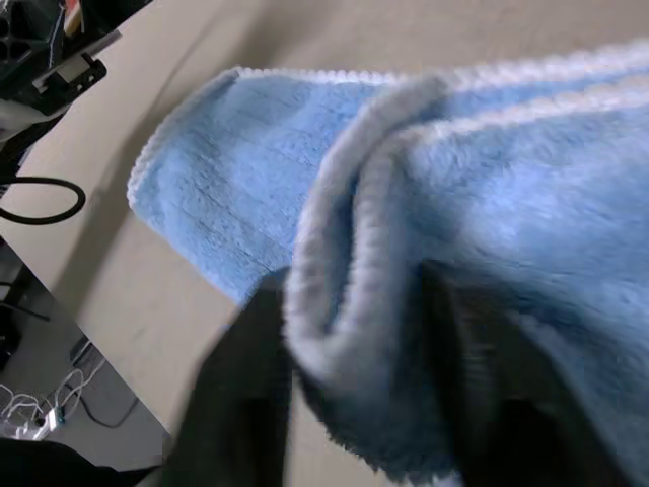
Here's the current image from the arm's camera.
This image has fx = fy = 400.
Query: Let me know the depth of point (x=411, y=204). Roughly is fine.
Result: 9 centimeters
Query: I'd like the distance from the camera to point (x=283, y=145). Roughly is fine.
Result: 15 centimeters
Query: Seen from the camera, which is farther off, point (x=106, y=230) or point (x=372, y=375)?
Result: point (x=106, y=230)
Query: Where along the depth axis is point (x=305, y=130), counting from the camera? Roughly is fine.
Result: 15 centimeters
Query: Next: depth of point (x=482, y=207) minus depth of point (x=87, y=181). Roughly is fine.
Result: -24 centimeters
